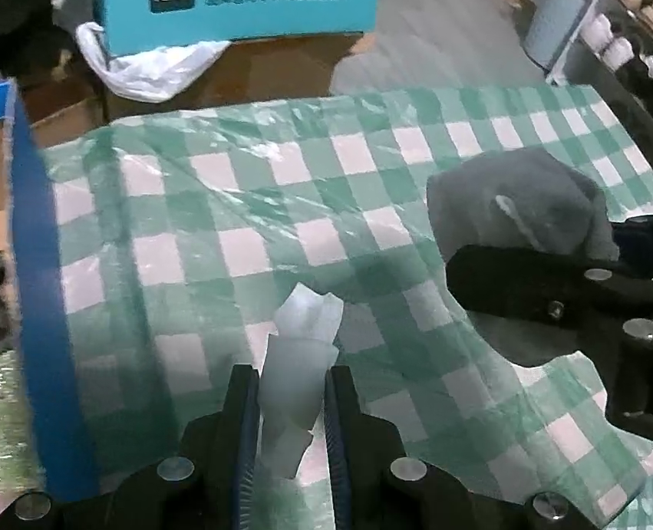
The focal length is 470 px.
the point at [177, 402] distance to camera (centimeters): 24
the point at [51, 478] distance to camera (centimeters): 13
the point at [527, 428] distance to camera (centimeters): 30
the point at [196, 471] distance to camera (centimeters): 8
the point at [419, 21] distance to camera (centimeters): 122
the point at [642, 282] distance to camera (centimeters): 8
